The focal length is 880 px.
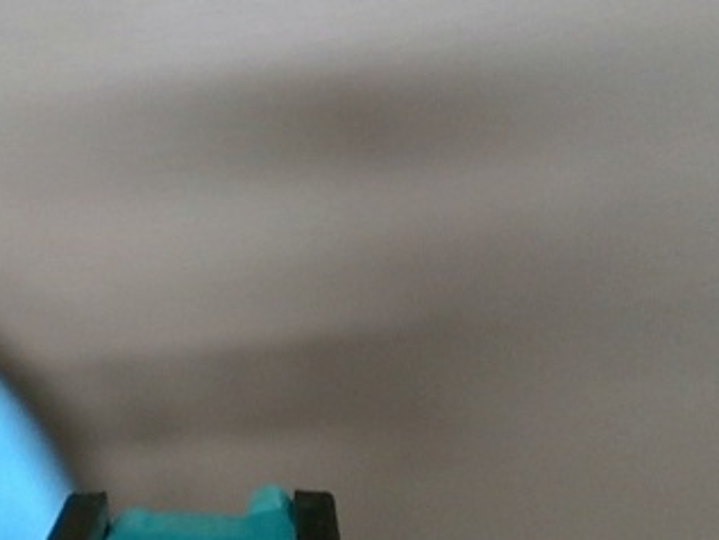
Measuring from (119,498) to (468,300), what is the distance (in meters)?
0.12

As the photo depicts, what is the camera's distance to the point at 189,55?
0.771 ft

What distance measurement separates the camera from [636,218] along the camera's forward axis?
25.3 centimetres

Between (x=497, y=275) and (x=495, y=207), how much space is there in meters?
0.02

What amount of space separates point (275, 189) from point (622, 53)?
0.328 ft

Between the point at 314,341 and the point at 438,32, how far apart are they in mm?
94

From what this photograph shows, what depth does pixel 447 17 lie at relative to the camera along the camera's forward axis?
9.27 inches

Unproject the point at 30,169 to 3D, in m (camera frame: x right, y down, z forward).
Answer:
(-0.094, -0.029, 0.241)

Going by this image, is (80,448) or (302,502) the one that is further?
(80,448)

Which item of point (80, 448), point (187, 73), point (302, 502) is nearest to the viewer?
point (302, 502)

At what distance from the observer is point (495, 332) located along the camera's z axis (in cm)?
26.1

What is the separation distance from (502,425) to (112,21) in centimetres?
16.2

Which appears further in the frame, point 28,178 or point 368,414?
point 368,414

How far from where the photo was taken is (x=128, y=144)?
24.1 cm

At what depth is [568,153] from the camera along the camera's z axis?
247 mm

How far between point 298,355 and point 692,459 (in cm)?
12.0

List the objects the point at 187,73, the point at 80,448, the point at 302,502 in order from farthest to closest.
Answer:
1. the point at 80,448
2. the point at 187,73
3. the point at 302,502

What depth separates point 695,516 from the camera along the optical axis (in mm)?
279

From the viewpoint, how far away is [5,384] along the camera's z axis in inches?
10.18

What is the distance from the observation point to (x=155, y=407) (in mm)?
263

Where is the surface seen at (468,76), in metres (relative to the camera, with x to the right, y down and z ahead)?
(0.029, -0.053, 0.240)

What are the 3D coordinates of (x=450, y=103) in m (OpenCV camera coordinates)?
(0.024, -0.046, 0.242)

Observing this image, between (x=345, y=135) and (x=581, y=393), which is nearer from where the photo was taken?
(x=345, y=135)
